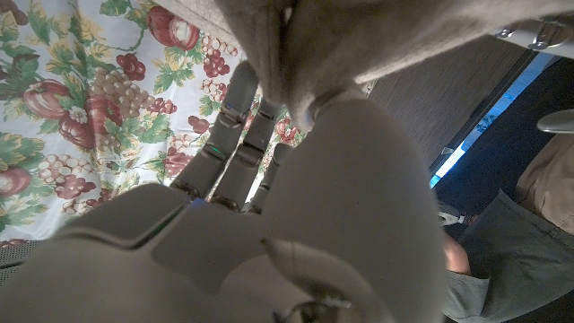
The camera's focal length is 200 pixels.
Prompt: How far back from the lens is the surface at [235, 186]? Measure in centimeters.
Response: The distance between the lens and the surface at [235, 186] is 10.9 cm.

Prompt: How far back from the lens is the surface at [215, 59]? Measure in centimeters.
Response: The distance between the lens and the surface at [215, 59] is 48.0 cm.

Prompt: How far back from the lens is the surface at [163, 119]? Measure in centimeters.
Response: The distance between the lens and the surface at [163, 119] is 47.2 cm.

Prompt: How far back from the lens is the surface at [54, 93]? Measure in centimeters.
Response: The distance between the lens and the surface at [54, 93] is 36.4 cm.

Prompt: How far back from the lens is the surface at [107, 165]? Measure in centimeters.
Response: The distance between the lens and the surface at [107, 165] is 44.7 cm.

